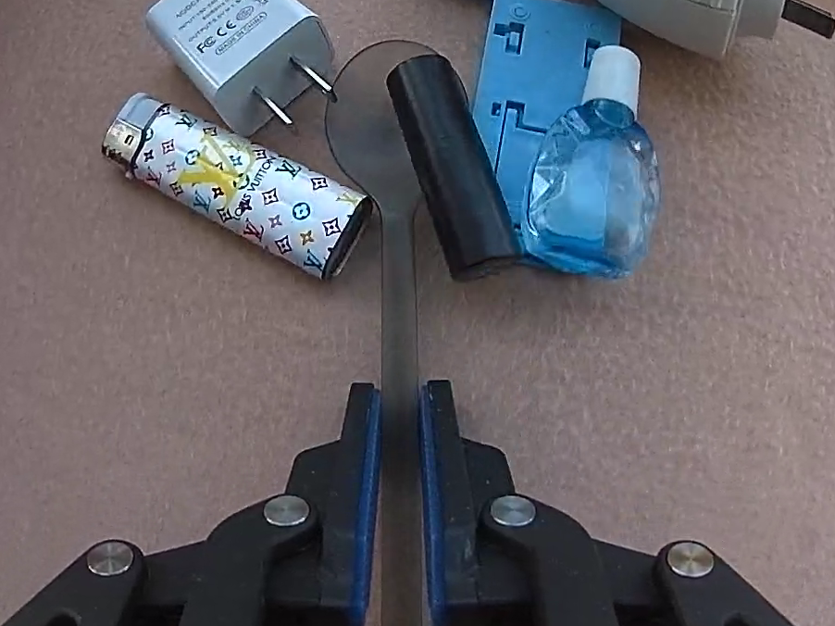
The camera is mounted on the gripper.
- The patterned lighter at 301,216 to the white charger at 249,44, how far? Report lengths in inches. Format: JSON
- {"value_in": 1.8}
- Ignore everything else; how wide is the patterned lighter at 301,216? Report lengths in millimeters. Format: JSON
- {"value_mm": 22}
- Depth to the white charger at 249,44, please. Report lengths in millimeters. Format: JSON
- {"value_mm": 135}
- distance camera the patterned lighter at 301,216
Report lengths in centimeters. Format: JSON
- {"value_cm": 13.3}
